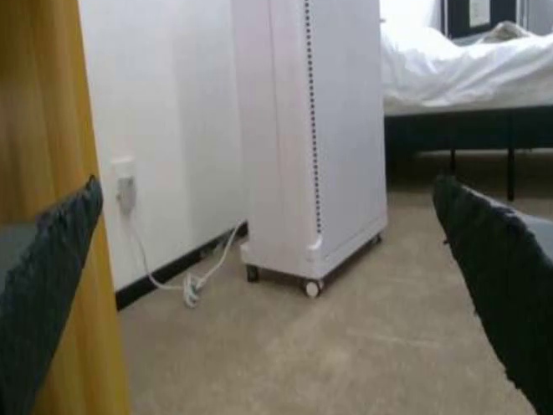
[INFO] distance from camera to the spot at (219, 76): 1.73 metres
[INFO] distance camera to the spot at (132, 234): 1.41 metres
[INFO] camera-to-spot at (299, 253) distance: 1.31 metres
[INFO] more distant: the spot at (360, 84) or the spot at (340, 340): The spot at (360, 84)
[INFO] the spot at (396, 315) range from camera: 1.18 metres
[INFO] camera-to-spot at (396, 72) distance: 2.16 metres
